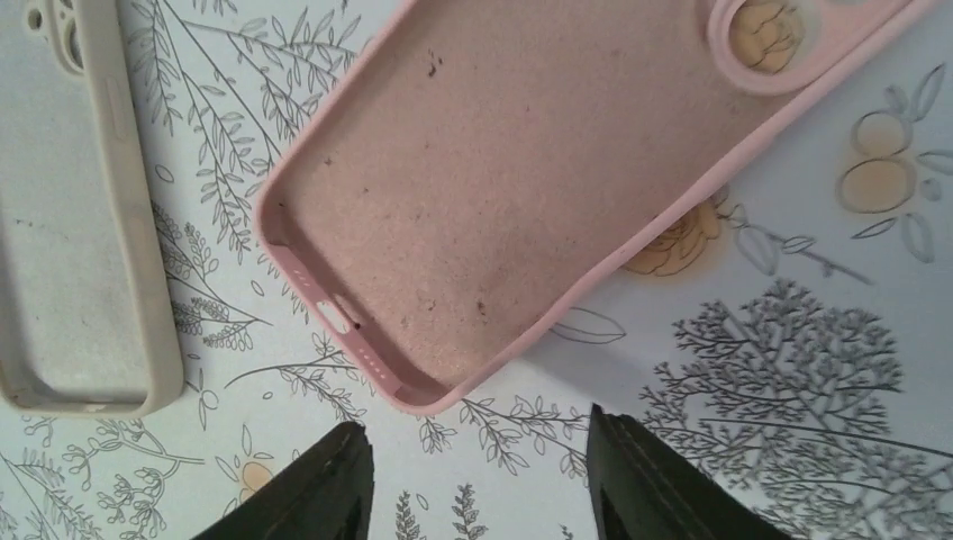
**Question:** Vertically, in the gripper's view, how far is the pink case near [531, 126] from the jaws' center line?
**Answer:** Up: 0.054 m

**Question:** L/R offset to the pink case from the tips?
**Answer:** Right: 0.009 m

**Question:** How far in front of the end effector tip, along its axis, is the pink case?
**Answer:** About 0.047 m

